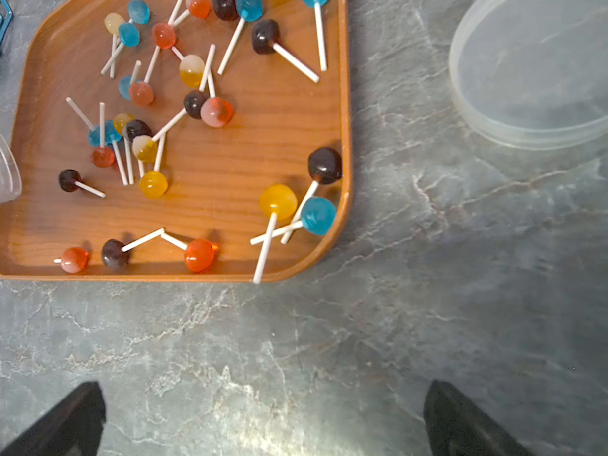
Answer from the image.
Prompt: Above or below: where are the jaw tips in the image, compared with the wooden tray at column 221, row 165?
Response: below

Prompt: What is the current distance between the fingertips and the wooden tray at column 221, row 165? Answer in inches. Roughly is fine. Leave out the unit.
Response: 4

